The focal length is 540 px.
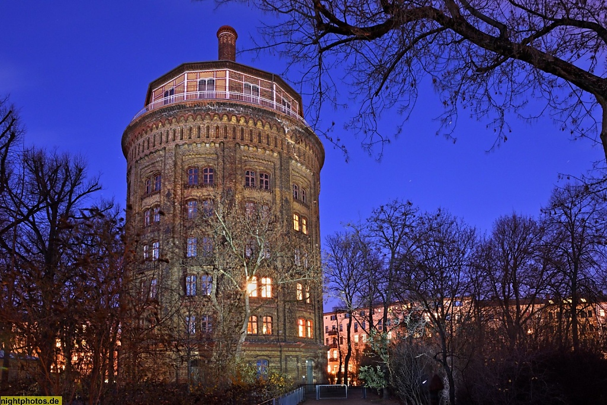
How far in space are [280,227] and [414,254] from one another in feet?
26.2

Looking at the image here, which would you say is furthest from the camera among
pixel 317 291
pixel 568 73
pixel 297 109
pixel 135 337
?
pixel 297 109

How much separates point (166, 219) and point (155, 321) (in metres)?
25.2

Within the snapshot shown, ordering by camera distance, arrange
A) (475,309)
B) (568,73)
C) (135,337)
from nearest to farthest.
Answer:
(568,73)
(135,337)
(475,309)

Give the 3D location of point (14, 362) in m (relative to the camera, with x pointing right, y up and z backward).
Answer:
(-8.88, -4.93, -16.69)

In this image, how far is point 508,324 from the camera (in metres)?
25.9

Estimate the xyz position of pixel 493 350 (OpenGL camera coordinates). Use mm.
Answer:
(7161, -5575, -20469)

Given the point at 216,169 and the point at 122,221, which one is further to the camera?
the point at 216,169

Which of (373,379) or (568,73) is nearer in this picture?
(568,73)

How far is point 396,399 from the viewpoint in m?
31.2

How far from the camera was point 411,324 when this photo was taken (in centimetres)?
2825

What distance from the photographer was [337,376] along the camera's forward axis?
160 feet

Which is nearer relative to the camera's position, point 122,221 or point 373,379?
point 122,221

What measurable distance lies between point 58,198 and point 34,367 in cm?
1866

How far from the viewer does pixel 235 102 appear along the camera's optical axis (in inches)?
1470

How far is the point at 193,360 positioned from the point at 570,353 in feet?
64.7

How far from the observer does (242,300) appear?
1160 inches

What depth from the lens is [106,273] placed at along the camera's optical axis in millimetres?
8867

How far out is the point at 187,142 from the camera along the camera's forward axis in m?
37.1

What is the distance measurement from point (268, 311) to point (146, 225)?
33.4 feet

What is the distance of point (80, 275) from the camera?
8383 mm

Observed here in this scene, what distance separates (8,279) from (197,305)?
1947cm

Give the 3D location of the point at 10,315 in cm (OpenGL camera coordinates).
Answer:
(-437, -169, -809)
